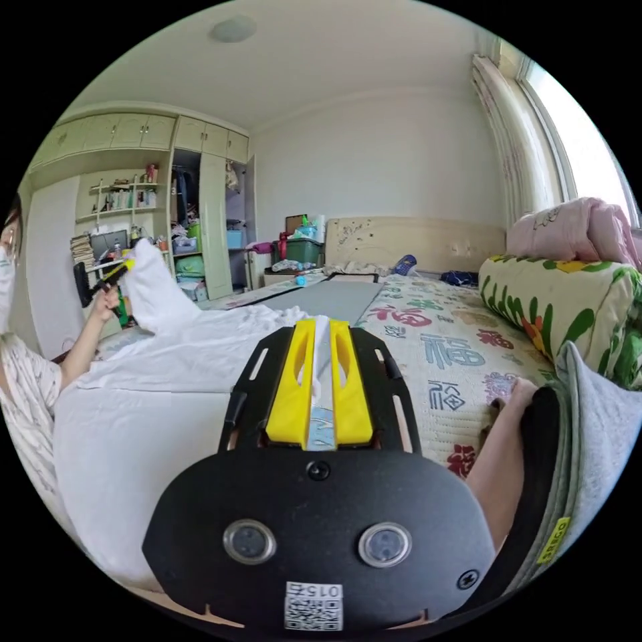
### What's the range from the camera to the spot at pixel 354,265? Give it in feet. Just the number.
6.4

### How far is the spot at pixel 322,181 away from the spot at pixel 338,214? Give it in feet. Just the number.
1.8

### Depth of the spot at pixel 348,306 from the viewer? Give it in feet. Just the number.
2.5

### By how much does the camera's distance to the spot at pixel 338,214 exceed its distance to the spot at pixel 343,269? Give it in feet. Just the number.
1.1

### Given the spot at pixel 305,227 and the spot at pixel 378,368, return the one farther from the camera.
spot at pixel 305,227

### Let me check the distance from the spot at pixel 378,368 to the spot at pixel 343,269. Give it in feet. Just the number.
6.2

